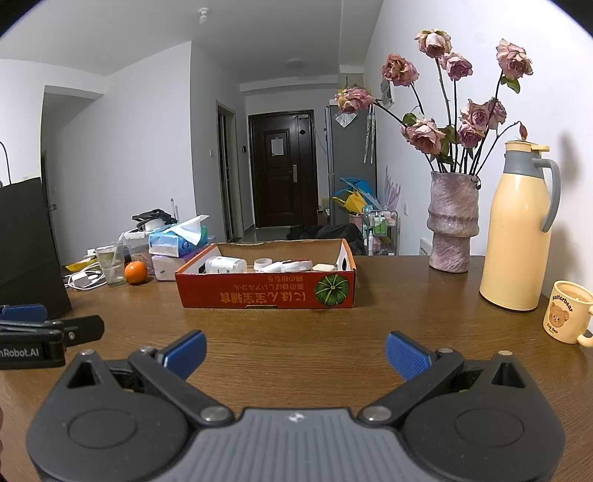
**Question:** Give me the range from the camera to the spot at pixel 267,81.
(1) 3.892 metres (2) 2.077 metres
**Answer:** 1

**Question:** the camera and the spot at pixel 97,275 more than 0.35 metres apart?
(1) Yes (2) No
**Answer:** 1

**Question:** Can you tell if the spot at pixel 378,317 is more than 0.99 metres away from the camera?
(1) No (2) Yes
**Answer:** 1

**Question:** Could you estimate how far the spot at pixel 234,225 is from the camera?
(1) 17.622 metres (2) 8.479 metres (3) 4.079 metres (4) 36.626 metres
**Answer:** 3

